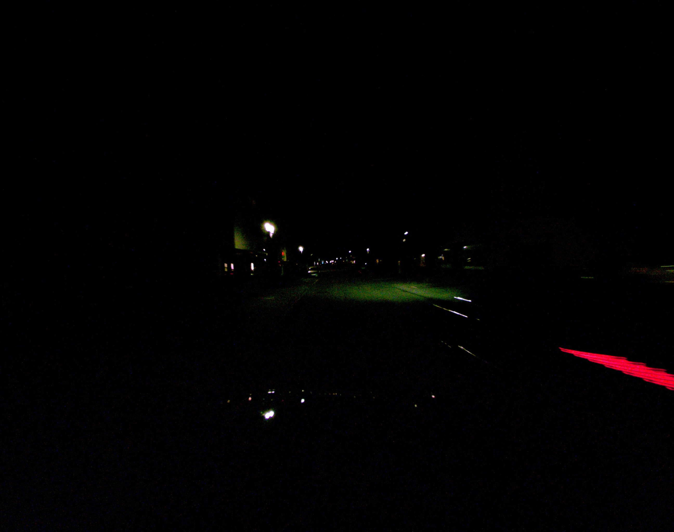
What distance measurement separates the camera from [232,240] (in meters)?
17.4

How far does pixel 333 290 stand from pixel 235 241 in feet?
26.8

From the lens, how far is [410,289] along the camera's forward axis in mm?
14226

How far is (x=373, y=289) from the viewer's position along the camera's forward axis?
15.9 meters

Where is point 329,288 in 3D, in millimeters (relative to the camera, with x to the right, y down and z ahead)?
(-628, 1365, 16223)

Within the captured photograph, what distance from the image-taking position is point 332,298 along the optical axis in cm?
1206

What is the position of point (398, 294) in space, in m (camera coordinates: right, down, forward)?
(3.30, 1.39, 12.96)

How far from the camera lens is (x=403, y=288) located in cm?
1525

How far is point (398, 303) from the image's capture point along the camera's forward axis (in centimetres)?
1004

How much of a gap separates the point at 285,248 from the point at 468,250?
25021 millimetres

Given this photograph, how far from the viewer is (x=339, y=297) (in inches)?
489

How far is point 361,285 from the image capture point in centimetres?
1833

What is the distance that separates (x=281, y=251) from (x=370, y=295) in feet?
77.5

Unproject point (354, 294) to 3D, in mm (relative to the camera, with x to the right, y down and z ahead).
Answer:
(921, 1477, 13454)

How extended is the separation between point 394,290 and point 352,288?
3.13 meters

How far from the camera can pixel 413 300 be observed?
10.7 meters

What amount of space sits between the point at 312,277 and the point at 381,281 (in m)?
13.7
